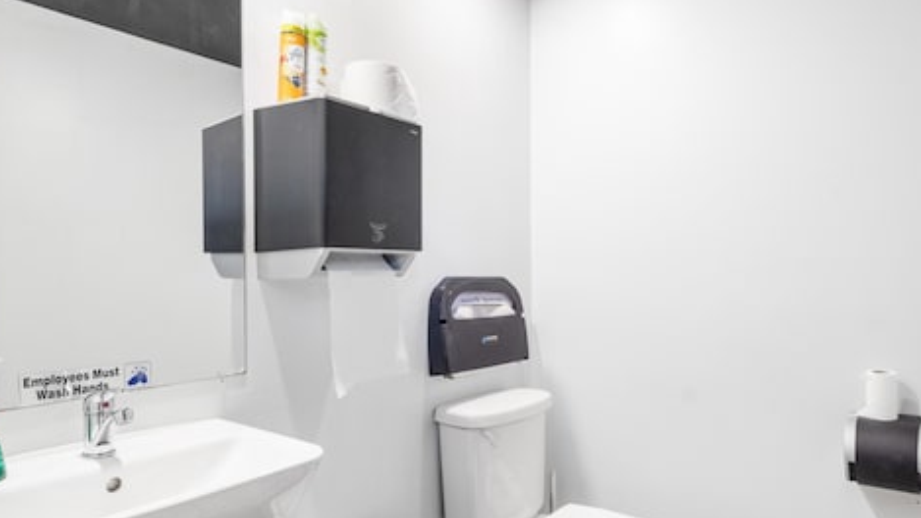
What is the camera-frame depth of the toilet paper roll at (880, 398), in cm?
159.0
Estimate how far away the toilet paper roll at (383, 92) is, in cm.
146.7
